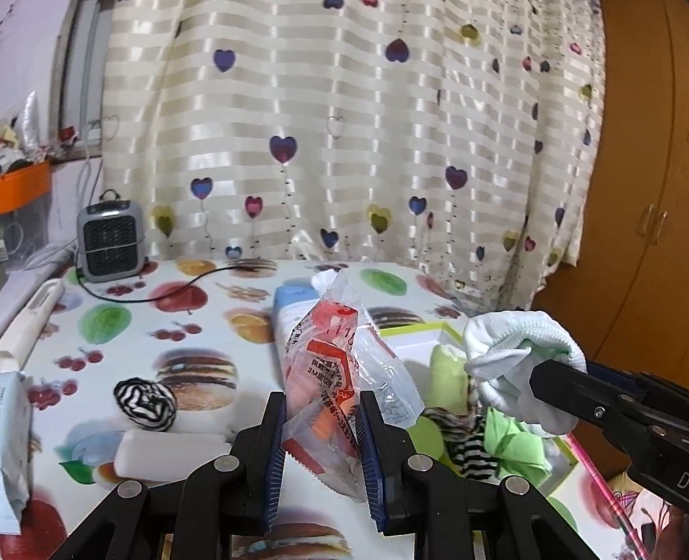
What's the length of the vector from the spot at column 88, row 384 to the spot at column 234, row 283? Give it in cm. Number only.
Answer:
29.7
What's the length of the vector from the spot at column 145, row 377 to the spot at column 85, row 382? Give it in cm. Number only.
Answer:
7.6
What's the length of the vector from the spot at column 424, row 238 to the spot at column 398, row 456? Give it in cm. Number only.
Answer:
80.8
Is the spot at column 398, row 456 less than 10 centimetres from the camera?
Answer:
yes
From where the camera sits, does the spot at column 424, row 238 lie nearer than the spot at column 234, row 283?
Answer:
no
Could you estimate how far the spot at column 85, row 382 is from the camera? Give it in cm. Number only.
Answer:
26.0
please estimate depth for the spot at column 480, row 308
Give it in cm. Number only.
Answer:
102.4
